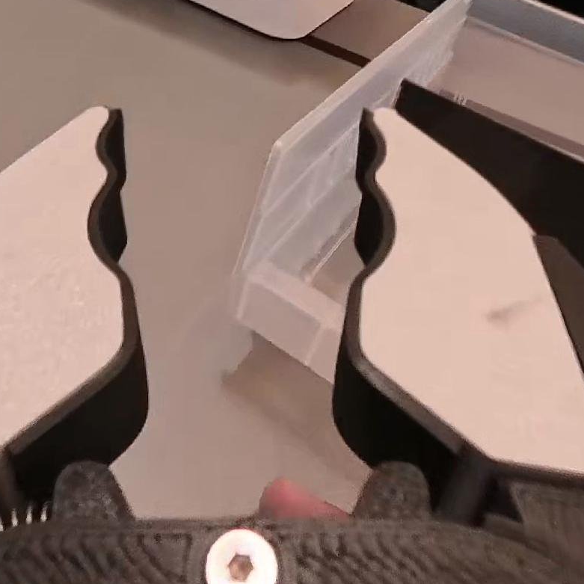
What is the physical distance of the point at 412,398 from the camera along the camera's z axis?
0.07m

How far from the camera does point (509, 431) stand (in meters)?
0.07

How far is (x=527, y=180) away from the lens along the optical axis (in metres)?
0.32

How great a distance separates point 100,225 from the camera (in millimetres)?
92

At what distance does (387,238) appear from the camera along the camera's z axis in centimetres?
9.3
